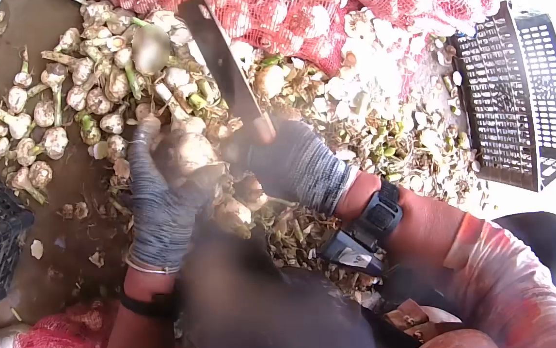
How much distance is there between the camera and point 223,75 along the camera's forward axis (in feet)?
0.903

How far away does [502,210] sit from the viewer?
73.3 cm

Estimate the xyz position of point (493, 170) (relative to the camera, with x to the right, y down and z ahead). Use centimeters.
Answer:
(54.9, -2.6, 61.7)

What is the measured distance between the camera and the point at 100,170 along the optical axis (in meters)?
0.501

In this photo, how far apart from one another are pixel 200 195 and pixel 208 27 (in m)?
0.159

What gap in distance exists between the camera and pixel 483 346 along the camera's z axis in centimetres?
16.1

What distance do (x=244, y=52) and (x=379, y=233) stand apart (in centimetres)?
38.4

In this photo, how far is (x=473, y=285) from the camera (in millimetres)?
229

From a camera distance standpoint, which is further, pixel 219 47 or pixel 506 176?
pixel 506 176

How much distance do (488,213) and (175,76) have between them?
87.6 cm

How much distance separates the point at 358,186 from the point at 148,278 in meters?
0.227

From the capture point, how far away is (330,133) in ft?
1.807

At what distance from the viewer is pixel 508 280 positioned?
20.6 centimetres

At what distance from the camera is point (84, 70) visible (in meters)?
0.429

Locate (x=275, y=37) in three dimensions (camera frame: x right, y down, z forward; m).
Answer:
(-0.001, -0.222, 0.449)

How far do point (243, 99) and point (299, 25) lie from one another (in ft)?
0.746

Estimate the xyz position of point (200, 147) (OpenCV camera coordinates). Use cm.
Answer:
(-7.6, -2.7, 28.9)

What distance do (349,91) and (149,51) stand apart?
14.03 inches

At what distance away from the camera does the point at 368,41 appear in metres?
0.495
